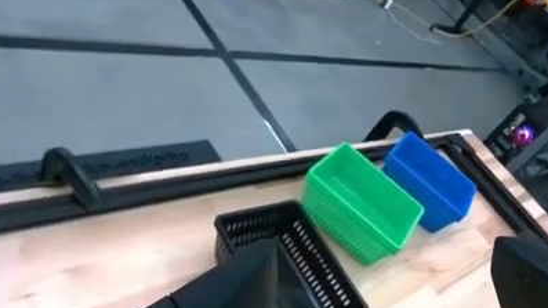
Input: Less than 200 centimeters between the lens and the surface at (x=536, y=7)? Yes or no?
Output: No.
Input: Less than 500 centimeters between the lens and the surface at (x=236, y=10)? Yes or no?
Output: Yes.
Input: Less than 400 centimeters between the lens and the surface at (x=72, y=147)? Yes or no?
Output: Yes.
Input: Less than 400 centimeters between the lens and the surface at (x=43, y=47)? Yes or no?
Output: Yes.
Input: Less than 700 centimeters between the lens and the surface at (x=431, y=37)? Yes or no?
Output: Yes.
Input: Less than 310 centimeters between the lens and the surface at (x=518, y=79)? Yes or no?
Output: No.
